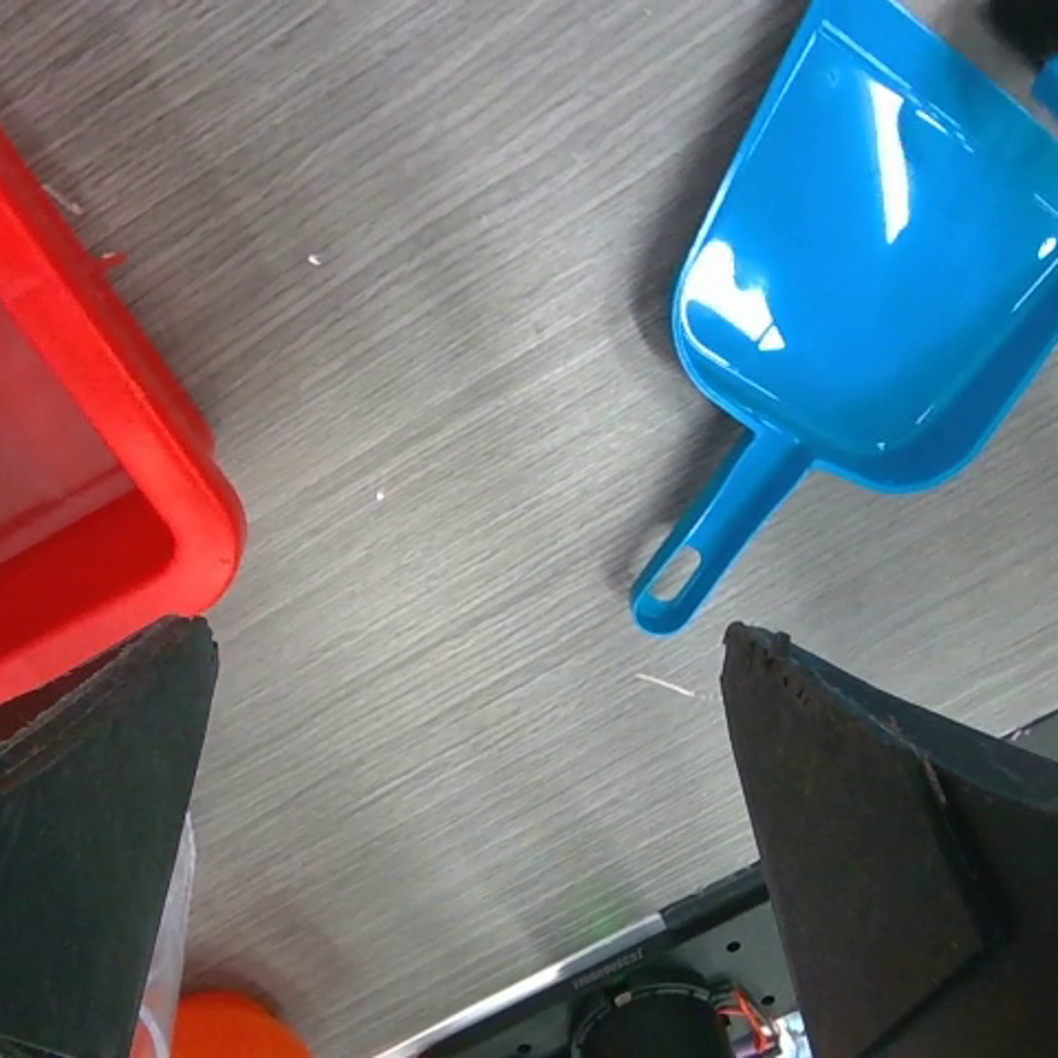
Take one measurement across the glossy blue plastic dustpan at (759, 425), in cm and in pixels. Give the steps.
Real span ≈ 18.5 cm
Opposite edges: (632, 610), (995, 86)
Span in the image = √((995 − 632)² + (610 − 86)²) = 637 px
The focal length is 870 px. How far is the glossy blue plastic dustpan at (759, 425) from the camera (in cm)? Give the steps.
Depth = focal length × real span / span in the image = 870 × 18.5 / 637 = 25.3 cm
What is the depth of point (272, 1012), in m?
0.357
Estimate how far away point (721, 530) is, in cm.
27.5
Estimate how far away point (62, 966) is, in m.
0.095
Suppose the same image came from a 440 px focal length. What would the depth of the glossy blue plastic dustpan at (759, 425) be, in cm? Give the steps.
Depth = focal length × real span / span in the image = 440 × 18.5 / 637 = 12.8 cm
